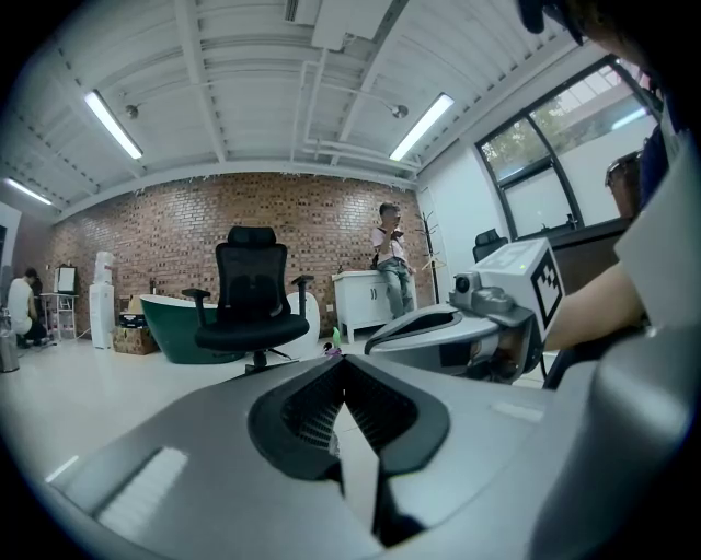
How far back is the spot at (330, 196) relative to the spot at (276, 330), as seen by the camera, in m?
Just about 1.77 m.
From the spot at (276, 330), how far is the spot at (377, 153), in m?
2.82 m or so.
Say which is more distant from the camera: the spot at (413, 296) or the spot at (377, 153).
The farther one is the spot at (377, 153).
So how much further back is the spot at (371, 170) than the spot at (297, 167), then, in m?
Roughly 0.53 m farther from the camera.
